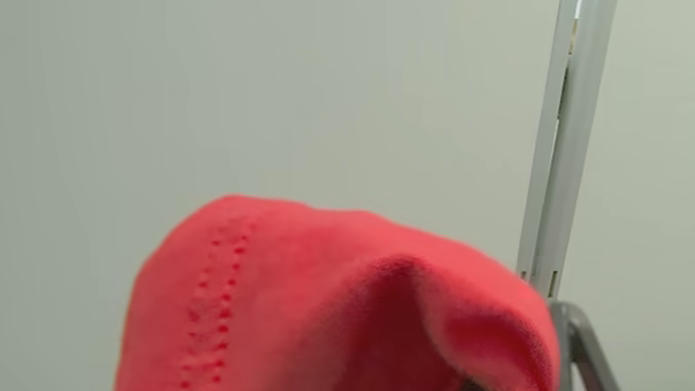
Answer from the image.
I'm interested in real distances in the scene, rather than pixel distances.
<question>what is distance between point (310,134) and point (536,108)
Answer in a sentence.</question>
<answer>It's about 26 cm.</answer>
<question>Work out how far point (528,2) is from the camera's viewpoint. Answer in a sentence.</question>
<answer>The camera is 64 cm from point (528,2).</answer>
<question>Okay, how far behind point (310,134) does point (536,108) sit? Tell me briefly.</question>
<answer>12 cm more distance.</answer>
